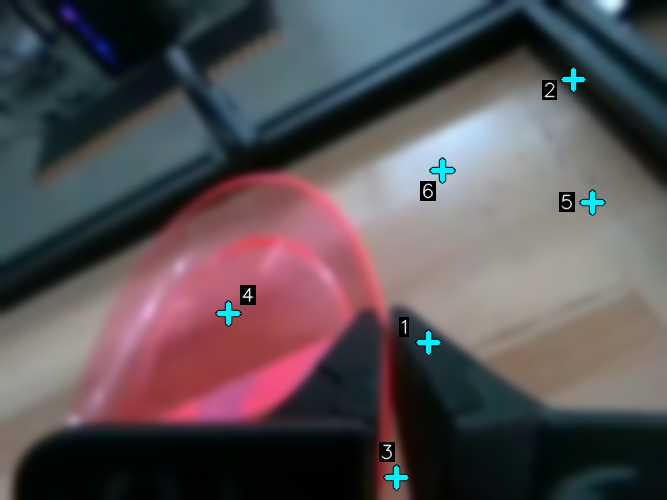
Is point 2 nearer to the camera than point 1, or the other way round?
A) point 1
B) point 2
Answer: A)
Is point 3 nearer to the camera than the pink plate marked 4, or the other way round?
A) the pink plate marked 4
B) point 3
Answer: B)
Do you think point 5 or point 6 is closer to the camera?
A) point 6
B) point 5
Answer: B)
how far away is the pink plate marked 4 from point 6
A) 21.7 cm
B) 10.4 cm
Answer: B)
